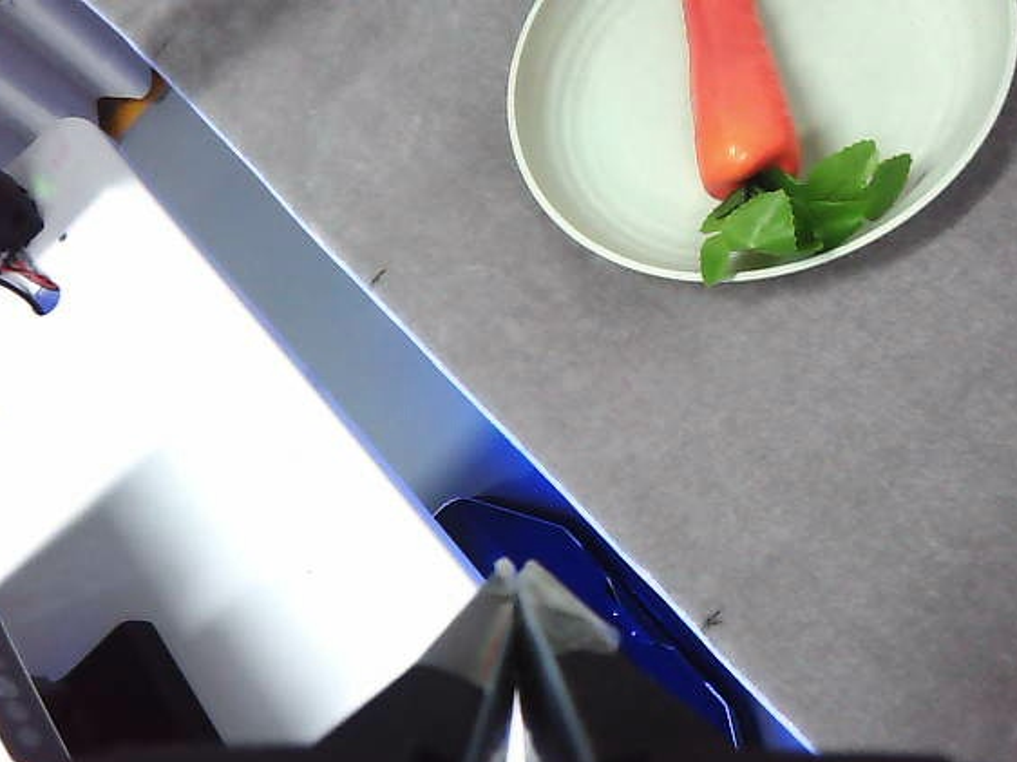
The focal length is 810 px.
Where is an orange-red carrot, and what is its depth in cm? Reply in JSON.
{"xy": [744, 127], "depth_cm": 30.8}
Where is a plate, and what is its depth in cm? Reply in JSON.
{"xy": [905, 73], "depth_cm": 33.1}
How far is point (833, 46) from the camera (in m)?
0.34
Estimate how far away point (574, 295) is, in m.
0.36
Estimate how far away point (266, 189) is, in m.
0.44
